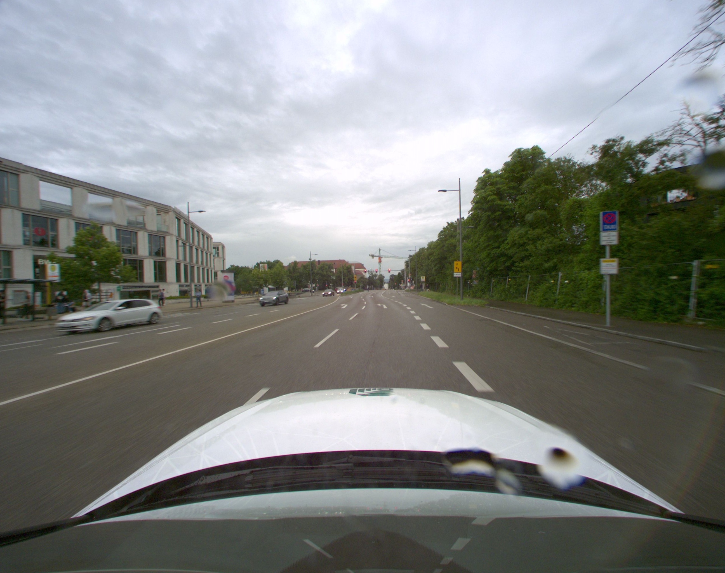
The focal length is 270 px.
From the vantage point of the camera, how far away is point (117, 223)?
36.8m

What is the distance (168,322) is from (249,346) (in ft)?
40.7

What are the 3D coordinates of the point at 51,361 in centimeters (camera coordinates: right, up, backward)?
(-745, -177, -640)

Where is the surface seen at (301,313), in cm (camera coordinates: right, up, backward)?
(-396, -170, -1639)

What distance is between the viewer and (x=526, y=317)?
12.5m

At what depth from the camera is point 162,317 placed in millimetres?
15546

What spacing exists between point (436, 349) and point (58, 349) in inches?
442

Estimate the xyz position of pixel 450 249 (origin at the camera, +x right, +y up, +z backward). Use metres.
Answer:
(14.31, 6.13, -47.04)

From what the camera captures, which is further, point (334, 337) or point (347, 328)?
point (347, 328)

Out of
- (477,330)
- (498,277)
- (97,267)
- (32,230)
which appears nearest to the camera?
(477,330)

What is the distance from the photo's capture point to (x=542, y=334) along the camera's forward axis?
8.57 metres

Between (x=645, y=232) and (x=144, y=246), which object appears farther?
(x=144, y=246)

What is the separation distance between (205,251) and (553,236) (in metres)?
70.3

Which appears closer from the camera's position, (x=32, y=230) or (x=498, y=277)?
(x=498, y=277)

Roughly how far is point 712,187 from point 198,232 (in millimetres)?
72011

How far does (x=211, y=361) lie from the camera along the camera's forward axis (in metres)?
5.87

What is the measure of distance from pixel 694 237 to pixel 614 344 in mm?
7039

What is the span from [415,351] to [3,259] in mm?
42913

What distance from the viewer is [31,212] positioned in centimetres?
2879

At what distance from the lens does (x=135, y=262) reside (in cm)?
3920

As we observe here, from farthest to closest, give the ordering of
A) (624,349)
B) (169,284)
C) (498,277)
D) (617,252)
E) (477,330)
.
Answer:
(169,284) → (498,277) → (617,252) → (477,330) → (624,349)

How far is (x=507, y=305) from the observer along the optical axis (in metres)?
18.8

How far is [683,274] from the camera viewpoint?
980 cm
